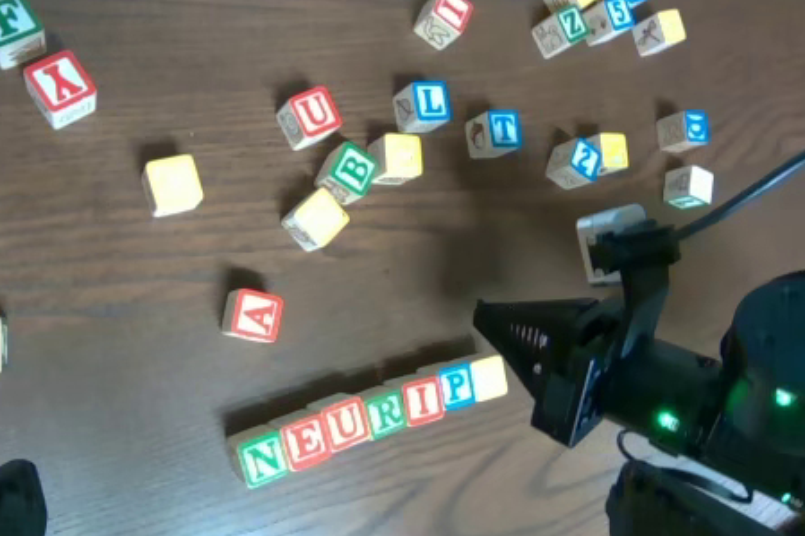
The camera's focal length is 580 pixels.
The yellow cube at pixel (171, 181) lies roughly 303 millimeters from the fingertips.
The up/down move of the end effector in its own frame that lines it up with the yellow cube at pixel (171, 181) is 28 millimeters down.
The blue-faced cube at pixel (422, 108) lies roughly 388 millimeters from the fingertips.
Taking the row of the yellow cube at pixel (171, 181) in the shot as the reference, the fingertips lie below it.
